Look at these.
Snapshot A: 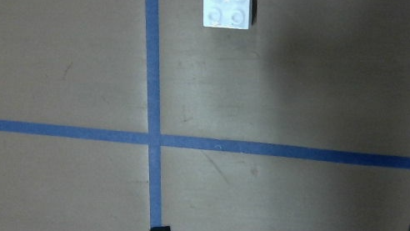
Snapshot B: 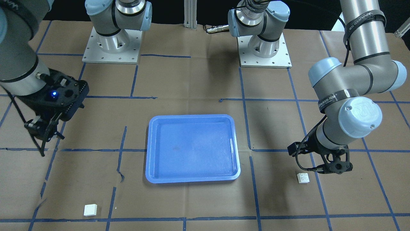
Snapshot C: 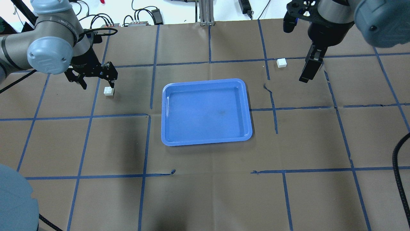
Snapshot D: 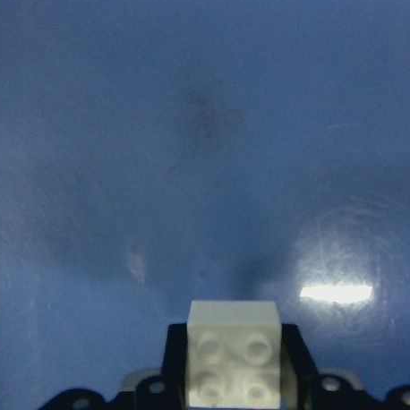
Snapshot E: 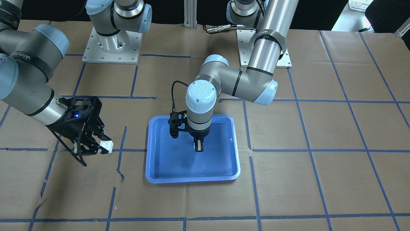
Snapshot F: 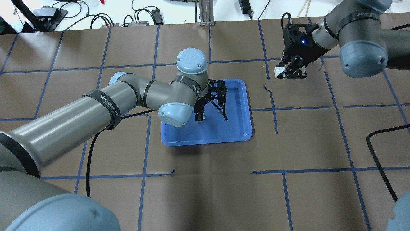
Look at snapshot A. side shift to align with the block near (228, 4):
4 cm to the left
